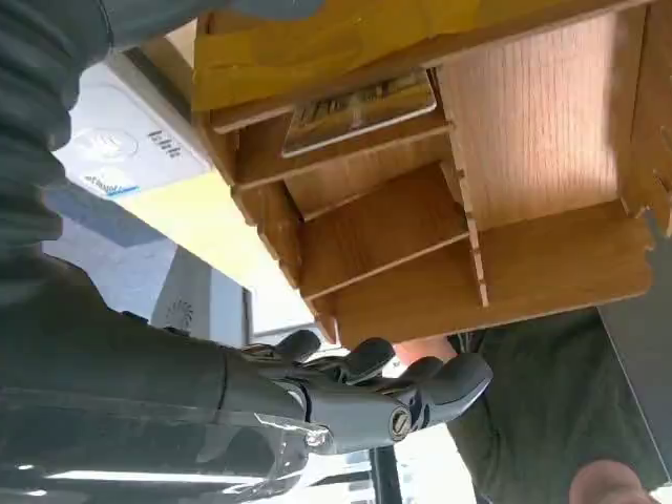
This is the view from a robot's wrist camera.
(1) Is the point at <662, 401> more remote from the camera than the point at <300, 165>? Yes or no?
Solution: Yes.
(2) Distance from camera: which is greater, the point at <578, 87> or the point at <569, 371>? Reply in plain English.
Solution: My answer is the point at <569, 371>.
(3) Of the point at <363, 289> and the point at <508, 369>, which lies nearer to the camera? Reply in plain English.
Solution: The point at <363, 289> is closer.
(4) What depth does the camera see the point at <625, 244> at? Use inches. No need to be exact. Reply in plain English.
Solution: Its depth is about 10 inches.
